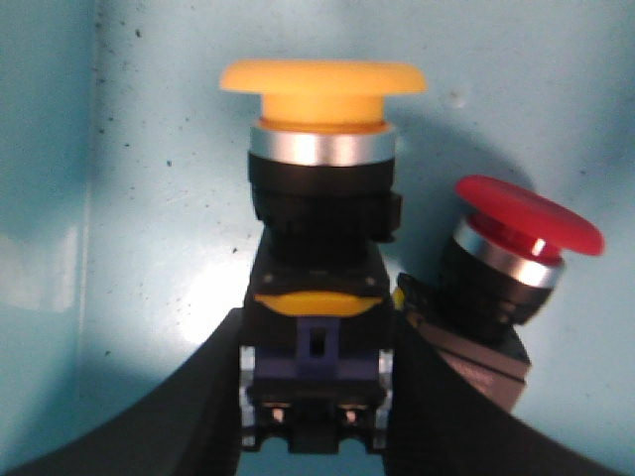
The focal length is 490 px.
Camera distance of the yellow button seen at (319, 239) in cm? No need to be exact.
Its depth is about 9 centimetres.
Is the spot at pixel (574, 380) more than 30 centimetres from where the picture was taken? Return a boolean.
false
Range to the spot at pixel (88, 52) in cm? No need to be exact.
It's 15 centimetres away.
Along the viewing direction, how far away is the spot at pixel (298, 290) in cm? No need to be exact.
Roughly 9 centimetres from the viewpoint.
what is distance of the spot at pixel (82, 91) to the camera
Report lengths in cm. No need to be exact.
Around 15 centimetres.
